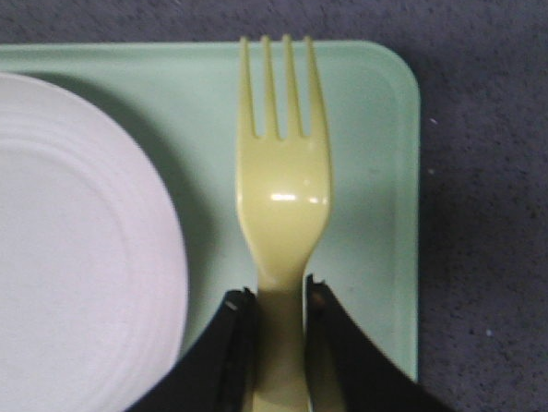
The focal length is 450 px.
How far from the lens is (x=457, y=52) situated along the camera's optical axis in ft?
0.804

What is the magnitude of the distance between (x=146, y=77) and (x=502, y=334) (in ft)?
0.765

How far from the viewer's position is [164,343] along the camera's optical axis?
0.729 feet

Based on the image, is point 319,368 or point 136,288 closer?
point 319,368

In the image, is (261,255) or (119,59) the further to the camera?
(119,59)

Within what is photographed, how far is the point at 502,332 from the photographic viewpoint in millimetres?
240

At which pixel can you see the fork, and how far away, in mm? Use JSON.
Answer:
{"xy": [282, 211], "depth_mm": 112}

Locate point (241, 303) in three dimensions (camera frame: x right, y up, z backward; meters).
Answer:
(-0.007, -0.022, -0.103)

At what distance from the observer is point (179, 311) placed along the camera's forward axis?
219mm

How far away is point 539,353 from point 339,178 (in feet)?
0.447

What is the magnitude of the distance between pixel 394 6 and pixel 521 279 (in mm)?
160

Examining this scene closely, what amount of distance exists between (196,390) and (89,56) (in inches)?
8.81

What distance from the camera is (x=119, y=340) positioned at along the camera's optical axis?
24.3 centimetres

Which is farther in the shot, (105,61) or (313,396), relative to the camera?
(105,61)

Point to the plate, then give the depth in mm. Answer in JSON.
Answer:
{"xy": [71, 257], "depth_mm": 247}

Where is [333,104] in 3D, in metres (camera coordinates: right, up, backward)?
(0.032, 0.054, -0.244)

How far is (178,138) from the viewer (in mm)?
247

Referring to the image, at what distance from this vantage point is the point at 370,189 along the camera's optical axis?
0.243m

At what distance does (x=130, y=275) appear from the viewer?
0.800ft
